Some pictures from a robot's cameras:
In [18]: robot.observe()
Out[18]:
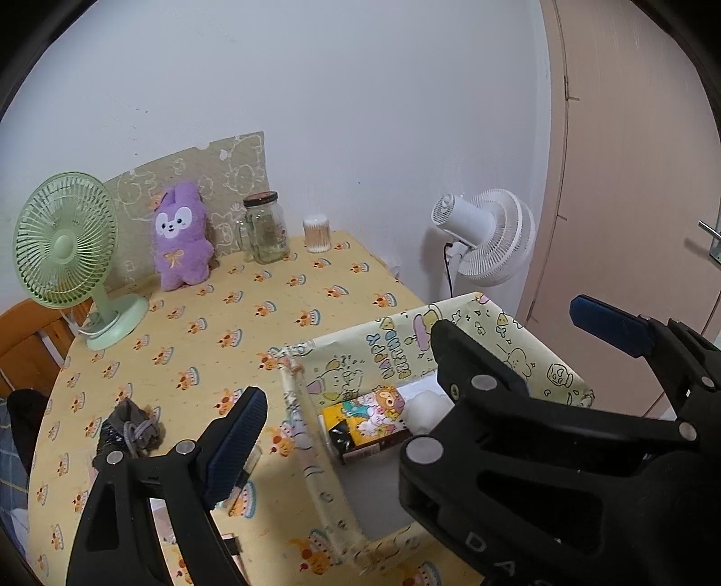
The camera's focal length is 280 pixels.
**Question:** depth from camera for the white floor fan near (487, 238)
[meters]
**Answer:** 0.668 m

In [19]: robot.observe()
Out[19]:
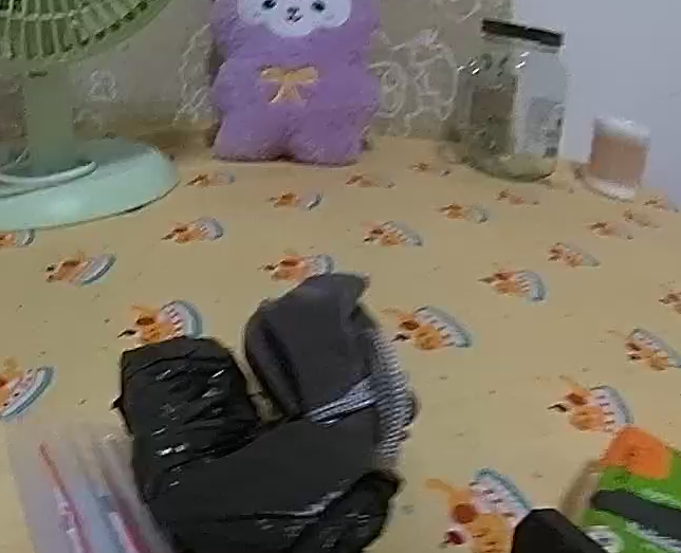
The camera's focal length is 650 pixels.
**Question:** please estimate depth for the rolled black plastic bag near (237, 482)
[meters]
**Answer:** 0.133 m

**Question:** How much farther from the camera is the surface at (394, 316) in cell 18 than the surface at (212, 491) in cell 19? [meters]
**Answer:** 0.095 m

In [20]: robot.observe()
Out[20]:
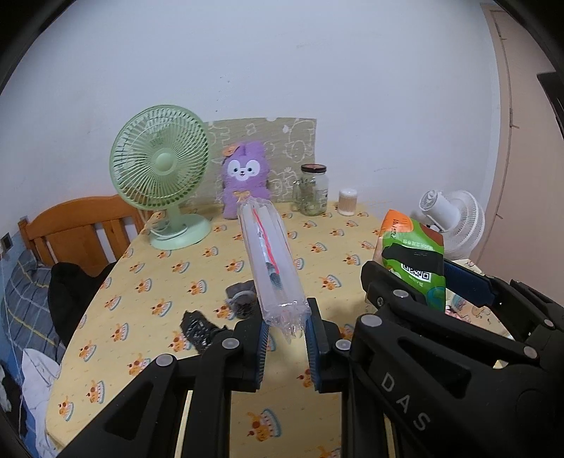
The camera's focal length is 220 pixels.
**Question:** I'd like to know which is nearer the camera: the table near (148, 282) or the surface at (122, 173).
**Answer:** the surface at (122, 173)

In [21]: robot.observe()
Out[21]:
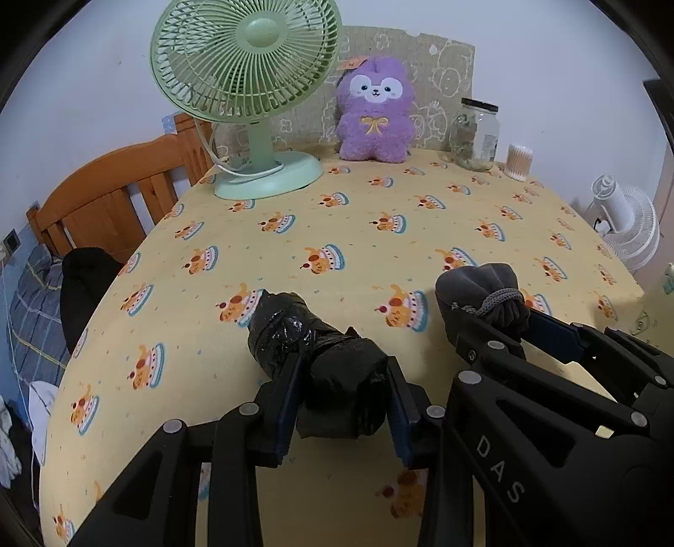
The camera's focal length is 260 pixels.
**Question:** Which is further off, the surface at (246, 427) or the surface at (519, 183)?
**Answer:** the surface at (519, 183)

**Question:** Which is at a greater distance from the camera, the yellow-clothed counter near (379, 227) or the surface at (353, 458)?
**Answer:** the yellow-clothed counter near (379, 227)

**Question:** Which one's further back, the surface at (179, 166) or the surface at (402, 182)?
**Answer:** the surface at (179, 166)

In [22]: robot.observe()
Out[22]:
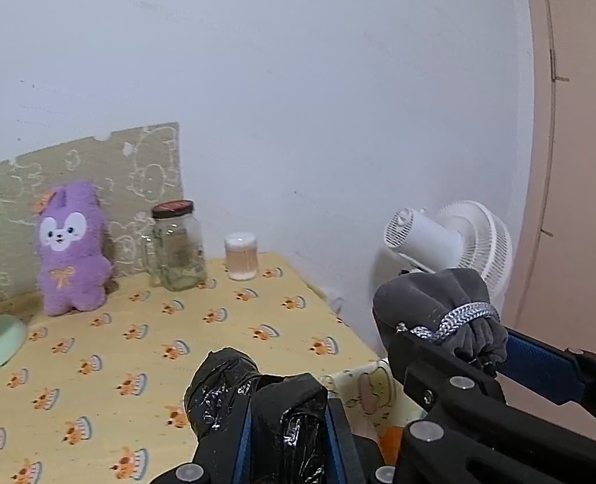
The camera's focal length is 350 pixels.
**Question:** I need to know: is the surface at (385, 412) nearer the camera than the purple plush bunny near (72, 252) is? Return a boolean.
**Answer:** true

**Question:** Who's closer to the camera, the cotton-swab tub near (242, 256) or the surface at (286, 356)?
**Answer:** the surface at (286, 356)

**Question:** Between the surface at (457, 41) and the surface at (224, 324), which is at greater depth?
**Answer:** the surface at (457, 41)

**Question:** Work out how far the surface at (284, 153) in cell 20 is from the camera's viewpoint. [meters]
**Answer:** 0.636 m

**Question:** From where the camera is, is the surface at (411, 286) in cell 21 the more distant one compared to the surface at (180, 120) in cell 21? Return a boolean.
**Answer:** false

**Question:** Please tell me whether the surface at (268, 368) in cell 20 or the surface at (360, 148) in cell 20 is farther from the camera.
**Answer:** the surface at (360, 148) in cell 20

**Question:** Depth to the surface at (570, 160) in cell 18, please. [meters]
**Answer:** 0.715 m

